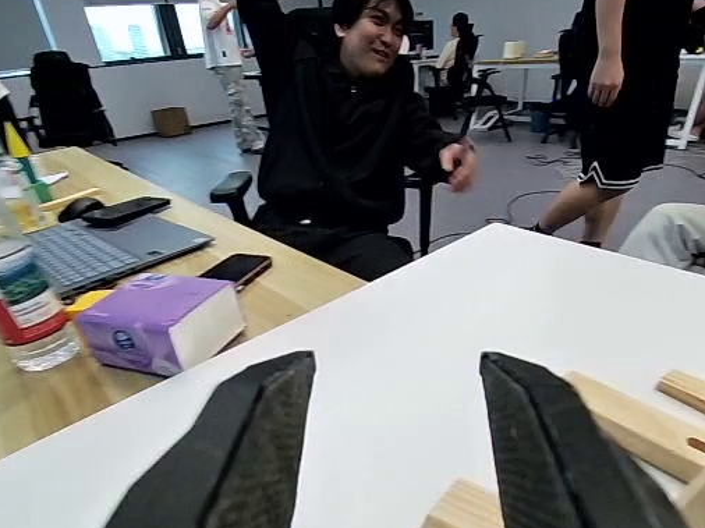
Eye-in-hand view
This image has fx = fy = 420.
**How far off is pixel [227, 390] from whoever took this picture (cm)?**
~7.4cm

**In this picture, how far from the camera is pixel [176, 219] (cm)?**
~83.1cm

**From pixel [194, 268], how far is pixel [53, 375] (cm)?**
~23.3cm

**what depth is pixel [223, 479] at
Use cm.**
~5.6cm

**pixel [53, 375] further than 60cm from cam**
No

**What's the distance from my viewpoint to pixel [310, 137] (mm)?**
~1114mm

